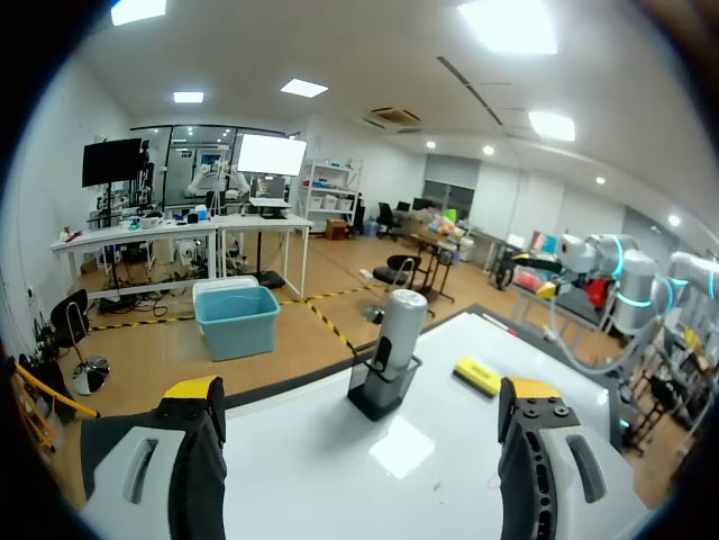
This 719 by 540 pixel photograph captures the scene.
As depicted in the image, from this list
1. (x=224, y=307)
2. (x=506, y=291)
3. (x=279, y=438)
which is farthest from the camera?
(x=506, y=291)

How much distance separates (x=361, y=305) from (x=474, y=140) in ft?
12.003

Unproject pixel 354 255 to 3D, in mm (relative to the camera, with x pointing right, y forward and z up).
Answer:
(-176, 3891, 368)

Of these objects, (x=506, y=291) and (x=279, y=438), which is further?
(x=506, y=291)

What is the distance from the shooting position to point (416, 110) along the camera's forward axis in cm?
309.3

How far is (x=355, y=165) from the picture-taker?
4896mm

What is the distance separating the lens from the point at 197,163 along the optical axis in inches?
153.20

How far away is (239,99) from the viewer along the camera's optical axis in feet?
9.807

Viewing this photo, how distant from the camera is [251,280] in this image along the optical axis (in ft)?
5.609

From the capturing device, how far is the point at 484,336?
1.992 ft

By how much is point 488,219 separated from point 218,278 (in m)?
5.217

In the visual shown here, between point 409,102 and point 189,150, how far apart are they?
464.2 centimetres

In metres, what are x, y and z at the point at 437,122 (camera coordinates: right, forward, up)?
(1.253, 3.341, 2.707)

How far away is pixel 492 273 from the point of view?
4526 mm

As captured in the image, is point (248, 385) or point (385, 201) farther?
point (385, 201)

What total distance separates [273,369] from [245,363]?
0.189m

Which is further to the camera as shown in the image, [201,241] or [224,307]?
[201,241]

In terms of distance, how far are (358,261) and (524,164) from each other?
397.6cm

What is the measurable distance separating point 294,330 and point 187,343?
85.0 centimetres

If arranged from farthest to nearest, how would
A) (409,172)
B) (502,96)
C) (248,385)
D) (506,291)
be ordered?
(409,172), (506,291), (502,96), (248,385)

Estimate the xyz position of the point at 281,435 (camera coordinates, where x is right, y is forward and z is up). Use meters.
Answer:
(-0.114, 0.259, -0.215)

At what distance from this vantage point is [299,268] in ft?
9.730

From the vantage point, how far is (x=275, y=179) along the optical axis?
2.013 meters
